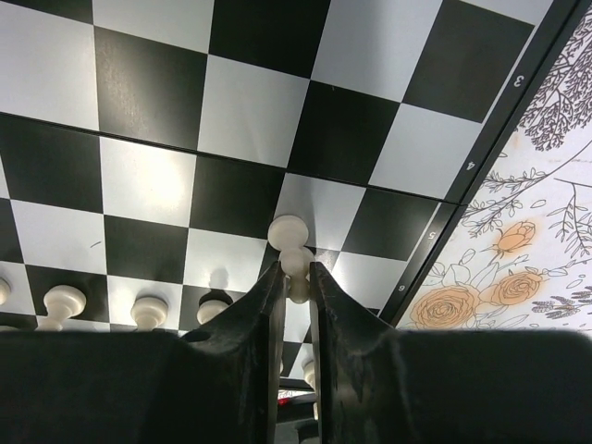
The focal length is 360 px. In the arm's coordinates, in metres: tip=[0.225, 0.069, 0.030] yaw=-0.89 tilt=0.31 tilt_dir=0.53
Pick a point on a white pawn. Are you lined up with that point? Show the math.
White pawn: at (65, 301)
Spot straight below the gripper: (295, 273)
Offset right in the image ≈ -0.098 m
Offset up in the image ≈ -0.011 m
Image right, in the arm's axes = (cos(yaw), sin(yaw)) = (cos(-0.89), sin(-0.89)) = (0.629, -0.777)
Image up, in the arm's axes = (-sin(yaw), cos(yaw)) = (0.777, 0.629)
Move = offset right · image right + offset up · image up = -0.098 · (0.629, -0.777) + (-0.011) · (0.777, 0.629) = (-0.070, 0.069) m
Target = tip + move = (0.225, 0.069) + (-0.070, 0.069) = (0.155, 0.138) m
Length of the move = √((-0.070)² + 0.069²) = 0.098 m
Lined up (within 0.02 m)? 0.098 ≥ 0.02, so no
